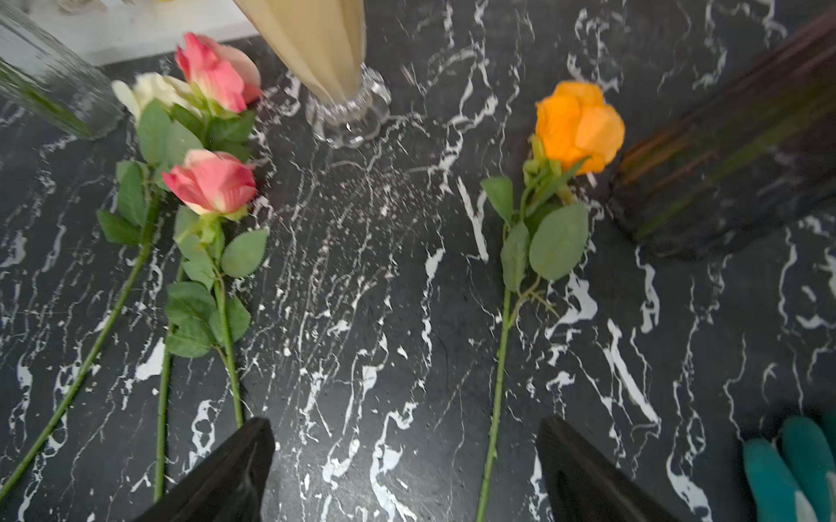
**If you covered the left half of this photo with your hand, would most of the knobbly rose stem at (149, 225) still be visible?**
no

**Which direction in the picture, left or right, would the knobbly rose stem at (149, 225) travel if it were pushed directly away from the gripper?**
left

